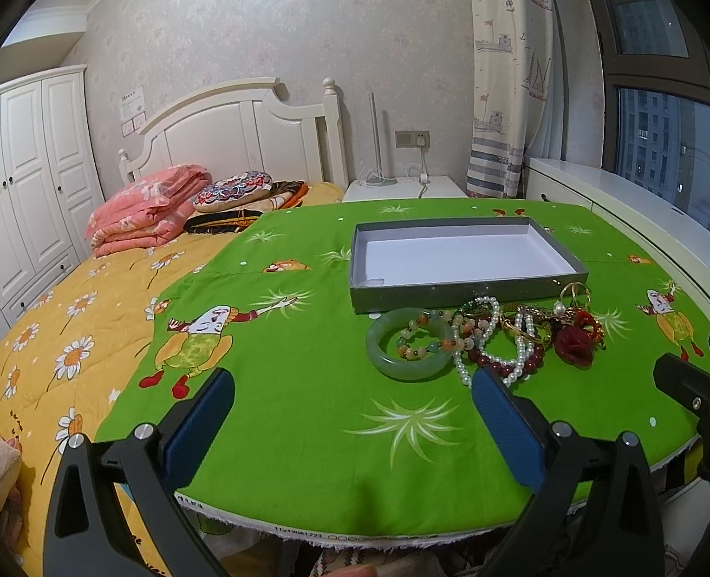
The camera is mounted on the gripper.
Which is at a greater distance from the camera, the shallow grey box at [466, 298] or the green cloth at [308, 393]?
The shallow grey box
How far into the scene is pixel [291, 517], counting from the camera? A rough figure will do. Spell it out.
Fourteen centimetres
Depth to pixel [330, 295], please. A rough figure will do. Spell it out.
Thirty-four centimetres
